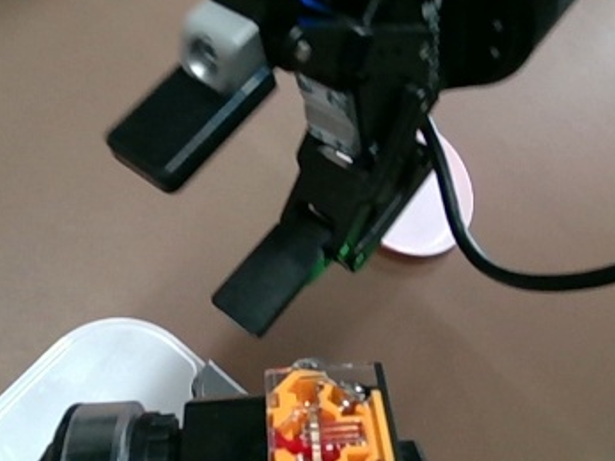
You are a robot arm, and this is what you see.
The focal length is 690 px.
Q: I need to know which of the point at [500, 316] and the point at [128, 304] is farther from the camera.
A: the point at [500, 316]
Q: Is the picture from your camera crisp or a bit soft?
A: It is a bit soft and grainy, with some blur on the parts in view.
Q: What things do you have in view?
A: Black gripper parts, a black cable, a pale pink round object, a whitish container, an orange mechanism with a clear cover, and a brown surface.
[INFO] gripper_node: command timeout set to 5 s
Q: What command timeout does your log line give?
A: The log line gives a command timeout of 5 s.
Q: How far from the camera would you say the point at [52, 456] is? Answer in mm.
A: 129 mm
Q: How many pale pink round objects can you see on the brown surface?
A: Just one.
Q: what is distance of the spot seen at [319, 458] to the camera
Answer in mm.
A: 128 mm
